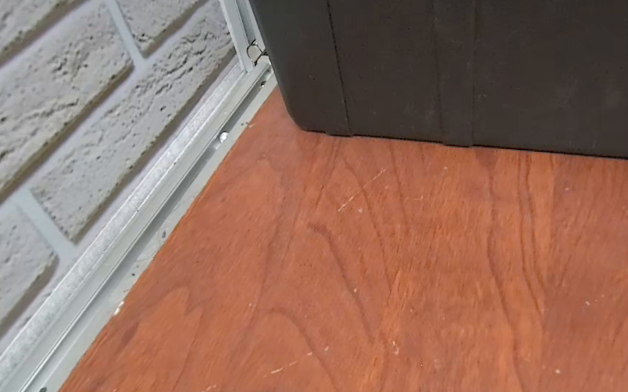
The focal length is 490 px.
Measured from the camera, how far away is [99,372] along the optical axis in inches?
8.67

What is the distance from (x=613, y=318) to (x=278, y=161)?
0.193 meters

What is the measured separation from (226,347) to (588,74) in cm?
19.1

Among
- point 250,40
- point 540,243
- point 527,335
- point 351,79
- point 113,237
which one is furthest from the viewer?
point 250,40

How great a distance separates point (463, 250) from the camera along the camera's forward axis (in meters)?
0.217

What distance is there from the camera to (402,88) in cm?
25.4

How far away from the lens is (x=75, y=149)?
1.115 feet

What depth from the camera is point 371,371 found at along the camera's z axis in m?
0.185

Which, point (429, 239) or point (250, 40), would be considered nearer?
point (429, 239)

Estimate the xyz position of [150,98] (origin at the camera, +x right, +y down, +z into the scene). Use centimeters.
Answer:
(-11.0, -5.9, 39.2)

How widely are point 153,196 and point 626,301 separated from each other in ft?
0.951

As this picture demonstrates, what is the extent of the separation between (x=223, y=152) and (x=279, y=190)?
4.02 inches

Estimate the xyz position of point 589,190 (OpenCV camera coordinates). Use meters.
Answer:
(0.133, -0.004, 0.225)

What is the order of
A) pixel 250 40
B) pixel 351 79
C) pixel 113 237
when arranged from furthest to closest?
pixel 250 40 > pixel 113 237 > pixel 351 79

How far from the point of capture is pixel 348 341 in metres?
0.199

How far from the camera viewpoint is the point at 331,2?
237 mm

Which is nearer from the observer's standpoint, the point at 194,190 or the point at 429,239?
the point at 429,239

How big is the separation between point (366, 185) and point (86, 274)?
17.9 centimetres

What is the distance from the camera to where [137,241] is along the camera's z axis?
32.9 centimetres

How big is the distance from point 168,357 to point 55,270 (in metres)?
0.143

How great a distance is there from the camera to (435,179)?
0.840 ft

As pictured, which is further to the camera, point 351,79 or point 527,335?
point 351,79

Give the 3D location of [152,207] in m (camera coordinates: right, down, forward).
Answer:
(-0.100, 0.011, 0.345)
